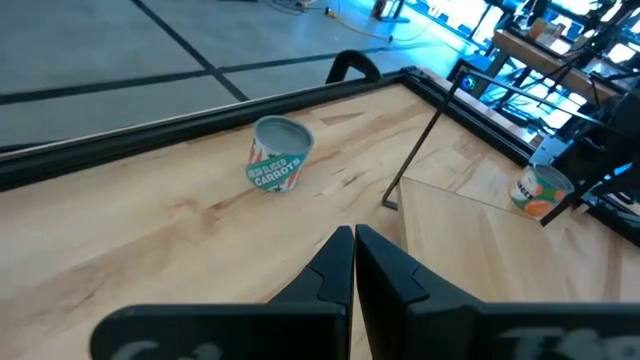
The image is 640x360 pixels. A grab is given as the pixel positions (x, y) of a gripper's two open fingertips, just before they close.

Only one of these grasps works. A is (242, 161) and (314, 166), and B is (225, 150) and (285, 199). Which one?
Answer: A

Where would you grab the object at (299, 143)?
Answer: [[240, 144], [314, 167]]

